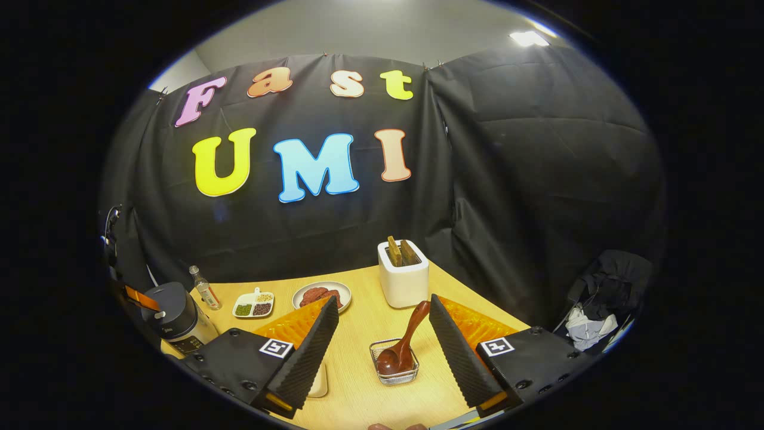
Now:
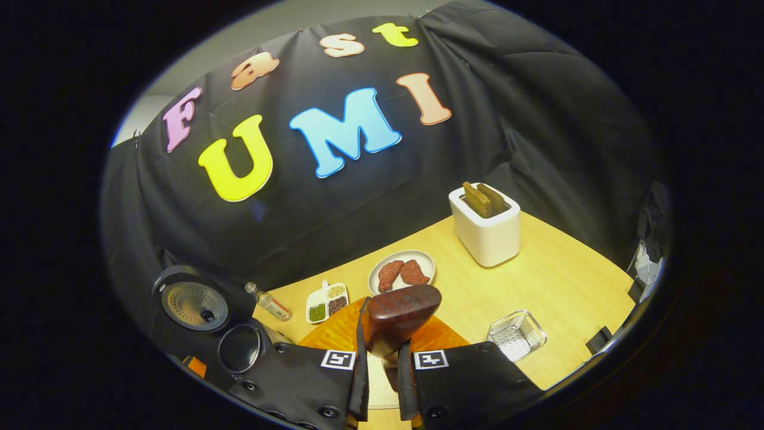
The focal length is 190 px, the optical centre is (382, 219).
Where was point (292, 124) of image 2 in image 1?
[276, 147]
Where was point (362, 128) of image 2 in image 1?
[328, 170]
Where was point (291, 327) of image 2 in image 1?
[217, 316]
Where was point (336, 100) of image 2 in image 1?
[319, 138]
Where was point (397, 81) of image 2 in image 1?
[375, 134]
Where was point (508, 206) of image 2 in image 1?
[419, 261]
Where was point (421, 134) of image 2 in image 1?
[377, 188]
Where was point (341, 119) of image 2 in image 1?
[315, 157]
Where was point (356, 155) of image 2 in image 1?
[316, 192]
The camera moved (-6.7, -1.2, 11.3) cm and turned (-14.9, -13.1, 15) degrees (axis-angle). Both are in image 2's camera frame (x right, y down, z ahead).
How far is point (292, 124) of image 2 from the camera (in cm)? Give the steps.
In image 1: (276, 147)
Lens distortion: too large to triangulate
Estimated depth: about 59.0 cm
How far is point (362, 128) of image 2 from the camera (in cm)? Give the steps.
In image 1: (328, 170)
Lens distortion: too large to triangulate
Estimated depth: about 67.7 cm
